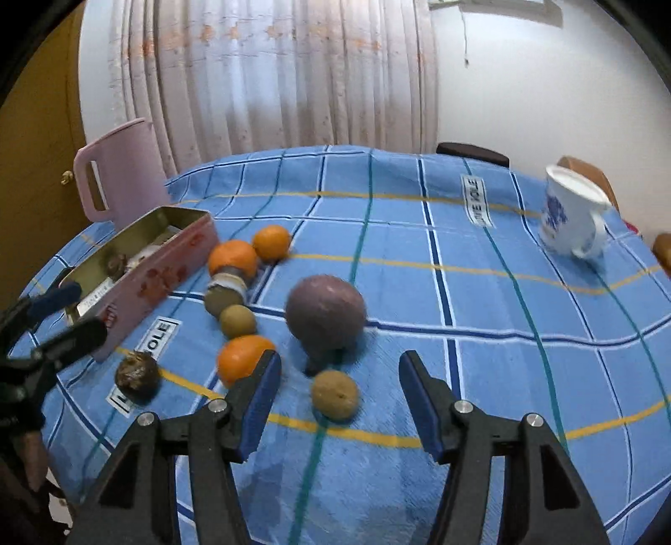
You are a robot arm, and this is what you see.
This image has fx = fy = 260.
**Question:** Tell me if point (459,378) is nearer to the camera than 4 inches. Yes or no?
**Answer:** No.

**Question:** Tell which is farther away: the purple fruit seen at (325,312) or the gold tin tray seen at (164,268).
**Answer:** gold tin tray

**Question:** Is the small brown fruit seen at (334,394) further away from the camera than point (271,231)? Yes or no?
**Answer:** No.

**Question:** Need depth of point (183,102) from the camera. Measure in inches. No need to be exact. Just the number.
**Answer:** 27

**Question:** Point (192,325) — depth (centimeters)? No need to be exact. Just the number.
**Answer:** 19

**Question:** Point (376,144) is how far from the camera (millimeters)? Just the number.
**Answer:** 1605

